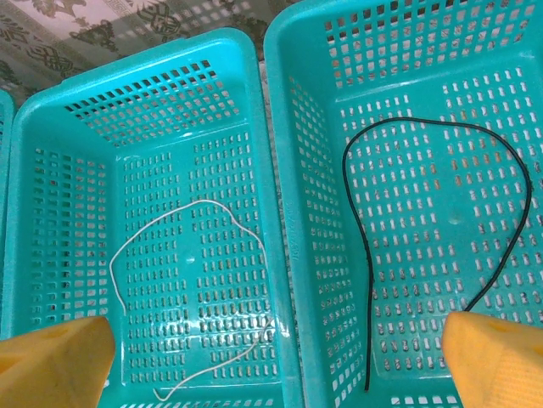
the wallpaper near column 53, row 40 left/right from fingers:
left by 22.9 cm
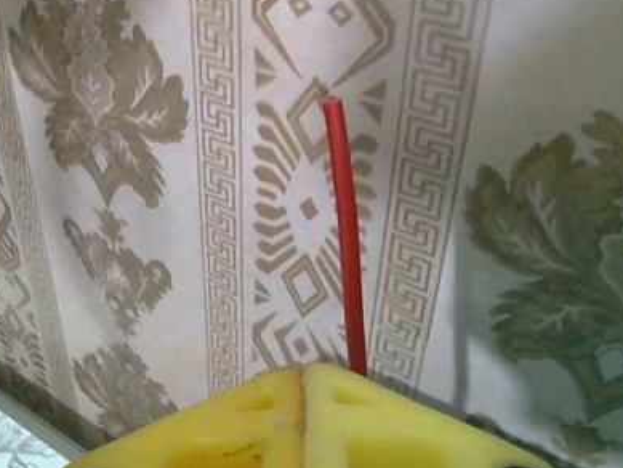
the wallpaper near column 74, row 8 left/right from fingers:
left by 5.9 cm
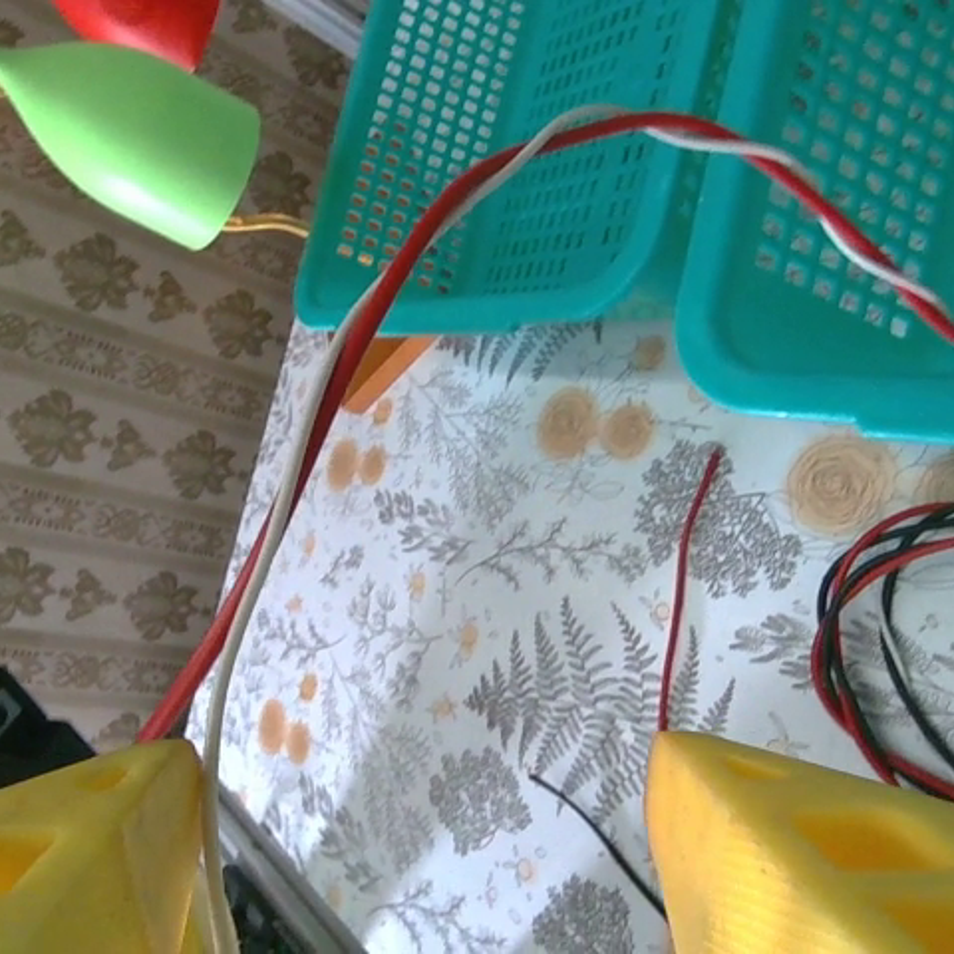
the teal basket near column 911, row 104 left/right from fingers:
right by 17.5 cm
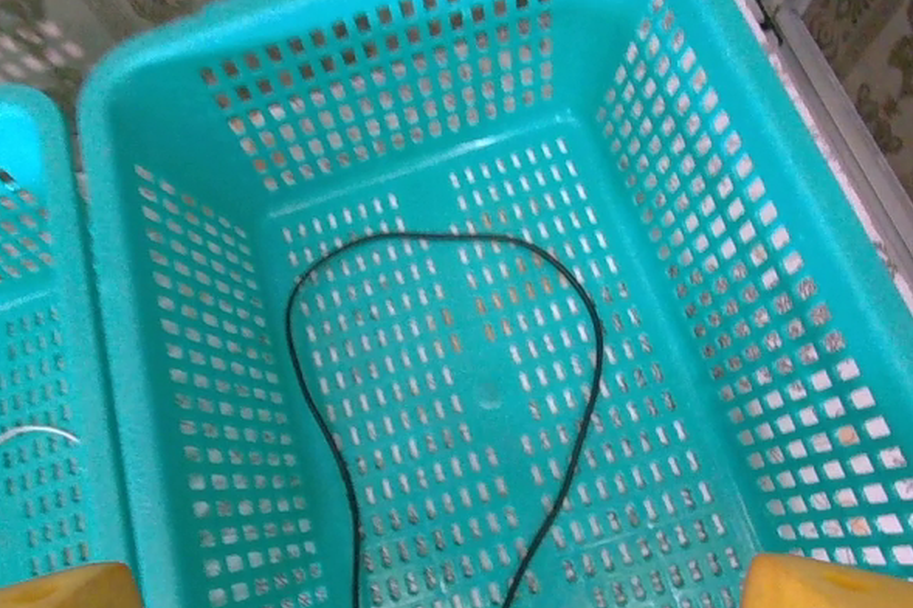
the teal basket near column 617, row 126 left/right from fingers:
right by 9.4 cm
